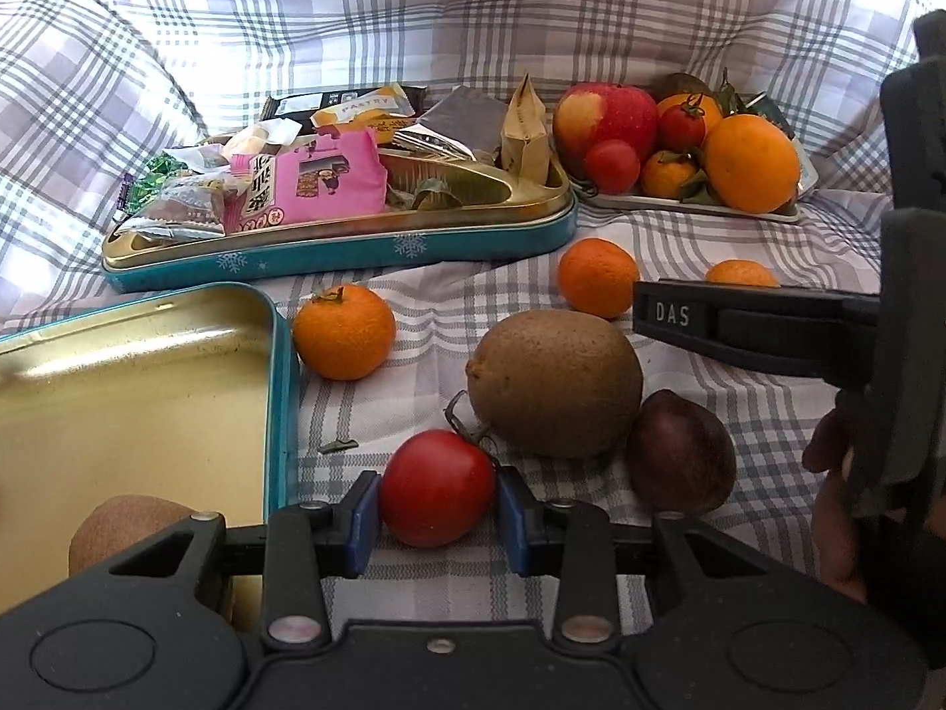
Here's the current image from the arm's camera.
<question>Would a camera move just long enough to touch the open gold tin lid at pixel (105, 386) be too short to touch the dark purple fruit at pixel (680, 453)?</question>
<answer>no</answer>
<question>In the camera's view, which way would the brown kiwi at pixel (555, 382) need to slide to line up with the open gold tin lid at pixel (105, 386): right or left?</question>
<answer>left</answer>
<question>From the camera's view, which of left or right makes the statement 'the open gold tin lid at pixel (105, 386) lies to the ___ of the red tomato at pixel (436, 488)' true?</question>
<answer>left</answer>
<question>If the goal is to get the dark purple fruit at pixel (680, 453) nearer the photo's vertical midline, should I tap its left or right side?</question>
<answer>right</answer>
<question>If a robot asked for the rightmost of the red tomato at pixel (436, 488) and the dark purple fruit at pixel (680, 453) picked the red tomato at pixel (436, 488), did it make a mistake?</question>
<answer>yes</answer>
